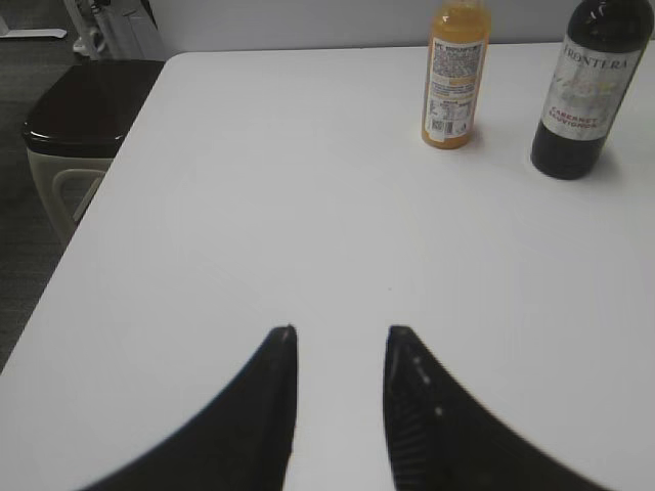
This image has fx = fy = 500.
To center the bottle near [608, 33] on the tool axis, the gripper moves 18.5 cm to the right and 7.7 cm up.
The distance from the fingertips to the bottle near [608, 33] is 33.6 cm.
